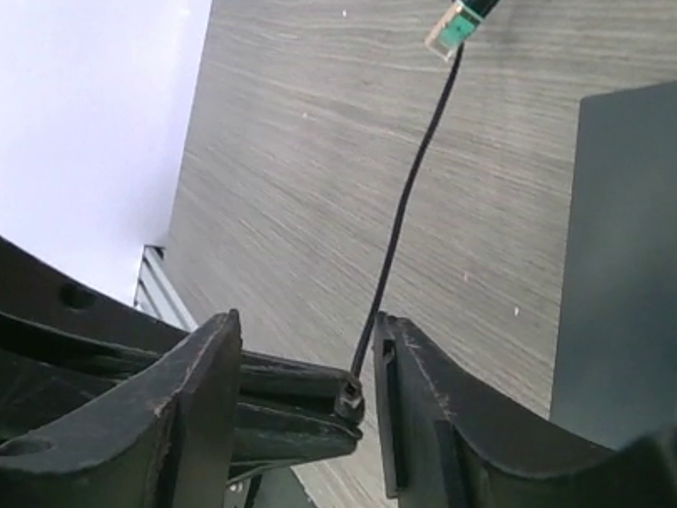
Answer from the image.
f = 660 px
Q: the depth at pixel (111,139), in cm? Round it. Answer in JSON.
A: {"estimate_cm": 71}
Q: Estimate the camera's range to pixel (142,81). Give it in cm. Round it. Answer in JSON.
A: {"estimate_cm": 71}
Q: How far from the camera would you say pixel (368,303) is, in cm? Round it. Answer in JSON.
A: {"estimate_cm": 36}
